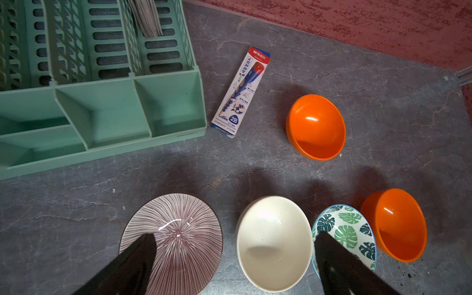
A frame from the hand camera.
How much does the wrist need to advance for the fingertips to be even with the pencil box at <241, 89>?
26.6 cm.

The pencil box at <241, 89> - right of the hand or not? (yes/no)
Yes

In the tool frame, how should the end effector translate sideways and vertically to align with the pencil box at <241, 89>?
Right: 1.4 cm, up: 3.6 cm.

